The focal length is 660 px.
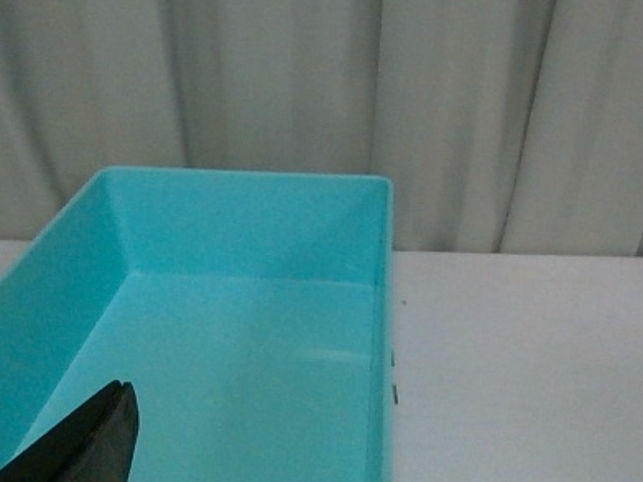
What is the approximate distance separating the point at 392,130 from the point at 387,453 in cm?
32.7

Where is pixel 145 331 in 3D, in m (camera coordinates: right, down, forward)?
(-0.138, 0.071, 0.516)

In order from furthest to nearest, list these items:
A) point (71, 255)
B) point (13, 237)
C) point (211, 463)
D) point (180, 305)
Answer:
point (13, 237)
point (180, 305)
point (71, 255)
point (211, 463)

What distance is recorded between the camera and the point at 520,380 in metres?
0.473

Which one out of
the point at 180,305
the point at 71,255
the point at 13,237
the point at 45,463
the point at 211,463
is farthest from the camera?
the point at 13,237

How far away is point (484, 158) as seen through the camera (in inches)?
22.17

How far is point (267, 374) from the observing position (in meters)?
0.473

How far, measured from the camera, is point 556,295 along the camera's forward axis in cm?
56.9

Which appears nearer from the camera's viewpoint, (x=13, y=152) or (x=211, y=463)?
(x=211, y=463)

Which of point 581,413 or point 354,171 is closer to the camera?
point 581,413

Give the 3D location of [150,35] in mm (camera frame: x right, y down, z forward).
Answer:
(-132, -158, 508)

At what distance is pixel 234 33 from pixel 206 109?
0.241 ft

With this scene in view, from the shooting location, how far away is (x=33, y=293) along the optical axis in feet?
1.427

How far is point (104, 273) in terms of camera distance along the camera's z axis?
1.760ft

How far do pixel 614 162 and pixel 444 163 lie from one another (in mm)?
142

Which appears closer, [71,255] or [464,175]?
[71,255]

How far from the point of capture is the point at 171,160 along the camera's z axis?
22.55 inches

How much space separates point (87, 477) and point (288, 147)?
19.69 inches

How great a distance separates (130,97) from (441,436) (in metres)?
0.357

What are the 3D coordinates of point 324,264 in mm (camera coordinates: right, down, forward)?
(3, 20, 562)

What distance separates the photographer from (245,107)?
551 mm

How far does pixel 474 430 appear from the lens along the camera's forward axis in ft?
1.415

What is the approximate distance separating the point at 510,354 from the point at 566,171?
172 mm
